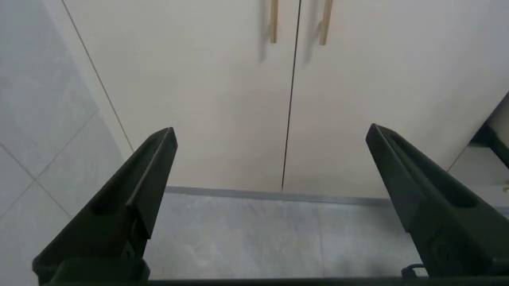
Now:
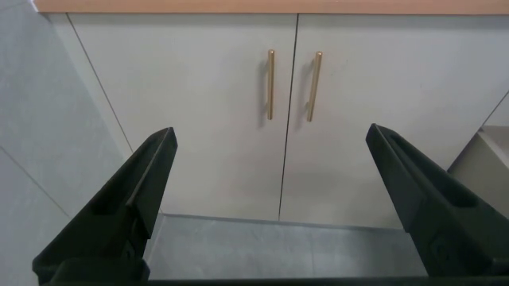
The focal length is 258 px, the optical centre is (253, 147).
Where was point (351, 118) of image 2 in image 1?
[373, 45]
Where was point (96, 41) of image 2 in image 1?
out of view
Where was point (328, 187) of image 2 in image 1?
[341, 146]
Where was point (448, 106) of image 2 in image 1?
[498, 22]
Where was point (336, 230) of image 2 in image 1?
[347, 207]
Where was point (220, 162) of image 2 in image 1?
[214, 113]
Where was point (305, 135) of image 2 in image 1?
[315, 72]
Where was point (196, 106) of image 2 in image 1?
[182, 31]
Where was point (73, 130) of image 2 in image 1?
[29, 56]
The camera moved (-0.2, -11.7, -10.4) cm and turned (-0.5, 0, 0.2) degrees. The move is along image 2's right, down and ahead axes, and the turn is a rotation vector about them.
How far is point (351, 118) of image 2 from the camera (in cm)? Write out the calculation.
Match in image 1: (373, 45)
Lens distortion: small
Without the rotation = (373, 45) rotated by (0.5, 0, -0.2) degrees = (373, 42)
Parallax in y = 42 − 118 = -76 px
Pixels from centre = 42 − 147 = -105 px
Depth = (focal length × move down − pixels from centre × move ahead) / parallax = (258 × (-11.7) − (-105) × (-10.4)) / (-76) = (-3018.6 − 1092) / (-76) = -4110.6 / (-76) = 54.1 cm
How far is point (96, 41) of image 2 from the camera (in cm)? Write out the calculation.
Match in image 1: out of view, so can't triangulate
Estimated depth ≈ 46.5 cm
